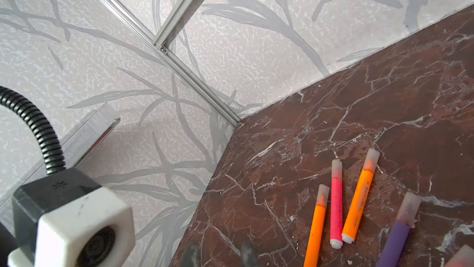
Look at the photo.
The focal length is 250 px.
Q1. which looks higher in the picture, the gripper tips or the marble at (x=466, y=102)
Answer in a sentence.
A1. In the picture, the marble at (x=466, y=102) appears higher than the gripper tips.

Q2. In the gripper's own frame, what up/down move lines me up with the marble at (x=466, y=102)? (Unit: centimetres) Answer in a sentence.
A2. The TCP, moving up or down in the gripper's frame to center on the marble at (x=466, y=102), needs to go 5.1 cm down.

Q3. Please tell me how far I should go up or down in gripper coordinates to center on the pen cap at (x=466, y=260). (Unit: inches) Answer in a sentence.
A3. The gripper's vertical error to the pen cap at (x=466, y=260), expressed in its own frame, is 5.0 in down.

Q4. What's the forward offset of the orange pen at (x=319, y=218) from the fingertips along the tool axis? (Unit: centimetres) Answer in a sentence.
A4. The approach depth from the fingertips to the orange pen at (x=319, y=218) is about 20.4 cm.

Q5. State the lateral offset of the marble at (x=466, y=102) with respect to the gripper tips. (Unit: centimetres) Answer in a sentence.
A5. For the fingers to line up with the marble at (x=466, y=102), the hand should shift 32.8 cm to the right.

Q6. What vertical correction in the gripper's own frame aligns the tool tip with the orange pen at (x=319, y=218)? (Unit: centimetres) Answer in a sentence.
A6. The up/down offset of the orange pen at (x=319, y=218) from the tool axis, in the end effector's frame, is 21.5 cm down.

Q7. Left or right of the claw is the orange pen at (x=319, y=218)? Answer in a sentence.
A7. The side of the gripper that the orange pen at (x=319, y=218) is on is the right.

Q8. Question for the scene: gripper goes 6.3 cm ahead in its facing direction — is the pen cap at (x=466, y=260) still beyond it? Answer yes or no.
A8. Yes

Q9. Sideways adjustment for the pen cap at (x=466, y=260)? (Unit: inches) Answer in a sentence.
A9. The arm's lateral step to align the jaws with the pen cap at (x=466, y=260) is 8.9 in to the right.

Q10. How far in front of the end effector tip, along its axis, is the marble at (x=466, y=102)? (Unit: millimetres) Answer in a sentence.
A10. The approach depth from the fingertips to the marble at (x=466, y=102) is about 231 mm.

